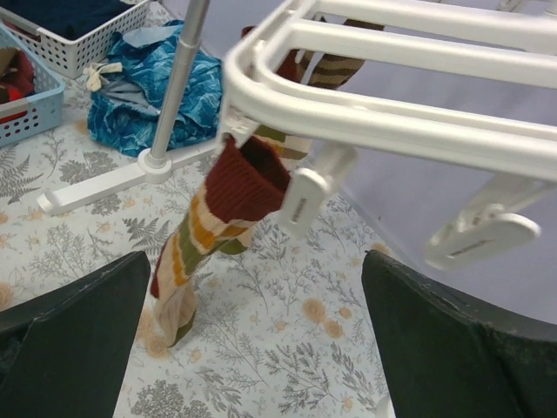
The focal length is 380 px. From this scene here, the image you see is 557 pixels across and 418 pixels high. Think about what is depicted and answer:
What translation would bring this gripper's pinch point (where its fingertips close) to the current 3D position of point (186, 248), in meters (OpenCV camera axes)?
(-0.057, 0.009, 0.123)

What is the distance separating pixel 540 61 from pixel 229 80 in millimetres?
151

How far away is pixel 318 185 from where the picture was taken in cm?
14.3

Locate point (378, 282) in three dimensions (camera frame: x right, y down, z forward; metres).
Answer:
(0.034, 0.026, 0.133)

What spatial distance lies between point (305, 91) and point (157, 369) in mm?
428

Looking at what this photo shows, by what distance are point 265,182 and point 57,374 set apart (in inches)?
6.30

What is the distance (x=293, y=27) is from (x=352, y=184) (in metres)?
0.60

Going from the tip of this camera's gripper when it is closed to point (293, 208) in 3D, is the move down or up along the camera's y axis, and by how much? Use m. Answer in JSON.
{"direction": "up", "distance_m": 0.020}

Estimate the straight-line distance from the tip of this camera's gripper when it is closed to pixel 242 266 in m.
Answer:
0.45

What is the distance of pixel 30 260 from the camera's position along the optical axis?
18.55 inches

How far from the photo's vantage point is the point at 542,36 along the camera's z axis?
0.793ft

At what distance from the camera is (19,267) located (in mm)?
461

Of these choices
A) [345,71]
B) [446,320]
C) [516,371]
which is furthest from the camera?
[345,71]

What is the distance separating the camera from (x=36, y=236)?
49.2cm

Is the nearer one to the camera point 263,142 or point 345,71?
point 263,142

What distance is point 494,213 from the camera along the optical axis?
0.15 meters

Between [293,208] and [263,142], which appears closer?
[293,208]

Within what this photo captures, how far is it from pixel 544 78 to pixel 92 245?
52.3 cm

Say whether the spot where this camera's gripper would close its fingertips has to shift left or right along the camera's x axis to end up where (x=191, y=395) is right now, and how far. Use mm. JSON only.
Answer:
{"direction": "left", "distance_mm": 98}

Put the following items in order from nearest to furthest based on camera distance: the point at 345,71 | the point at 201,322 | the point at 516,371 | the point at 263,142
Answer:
the point at 516,371, the point at 263,142, the point at 345,71, the point at 201,322

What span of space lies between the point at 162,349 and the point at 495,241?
43.0 centimetres

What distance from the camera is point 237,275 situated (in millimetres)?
575

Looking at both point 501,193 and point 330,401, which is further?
point 330,401

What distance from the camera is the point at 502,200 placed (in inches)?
5.69

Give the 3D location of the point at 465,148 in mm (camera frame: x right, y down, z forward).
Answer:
(61, -20, 127)

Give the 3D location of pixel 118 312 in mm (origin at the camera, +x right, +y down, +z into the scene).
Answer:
(-51, 33, 116)

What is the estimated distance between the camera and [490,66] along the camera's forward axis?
0.628 feet
